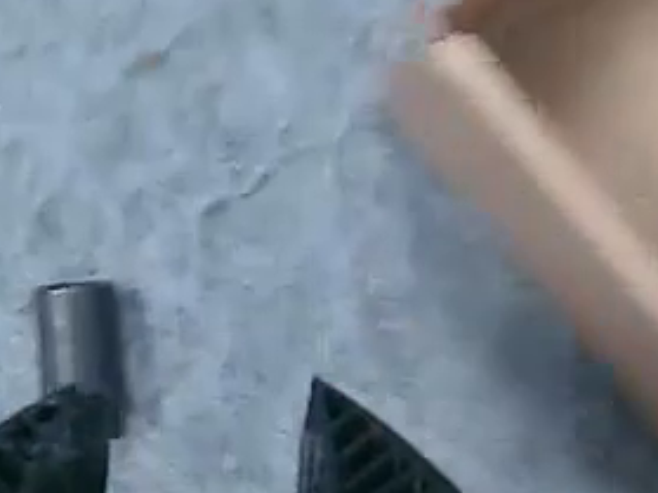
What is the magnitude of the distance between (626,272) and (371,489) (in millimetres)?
84

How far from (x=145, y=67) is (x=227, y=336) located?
0.060 metres

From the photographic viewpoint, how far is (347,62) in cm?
23.1

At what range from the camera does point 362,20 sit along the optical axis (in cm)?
23.1

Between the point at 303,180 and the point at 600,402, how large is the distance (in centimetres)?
8.2

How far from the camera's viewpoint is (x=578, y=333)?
0.792ft

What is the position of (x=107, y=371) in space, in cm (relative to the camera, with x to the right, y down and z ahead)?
(-4.7, 2.7, 22.2)

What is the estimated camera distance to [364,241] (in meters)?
0.233

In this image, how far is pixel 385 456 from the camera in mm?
121

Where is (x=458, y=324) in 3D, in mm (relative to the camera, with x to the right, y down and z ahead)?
(28, 17, 237)

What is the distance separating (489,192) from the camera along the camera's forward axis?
22.0 cm

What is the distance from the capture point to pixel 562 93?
0.794 feet

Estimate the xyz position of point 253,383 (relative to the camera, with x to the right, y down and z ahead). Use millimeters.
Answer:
(-16, 30, 231)

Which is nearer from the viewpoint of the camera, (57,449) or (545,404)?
(57,449)

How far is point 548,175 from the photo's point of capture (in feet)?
0.601

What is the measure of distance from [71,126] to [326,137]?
5.5cm

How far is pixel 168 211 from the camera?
0.745 ft

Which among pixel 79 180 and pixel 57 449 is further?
pixel 79 180

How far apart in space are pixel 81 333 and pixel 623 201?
120 mm

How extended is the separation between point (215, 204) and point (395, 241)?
3.9 centimetres

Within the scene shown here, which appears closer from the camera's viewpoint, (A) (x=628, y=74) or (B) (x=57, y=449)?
(B) (x=57, y=449)
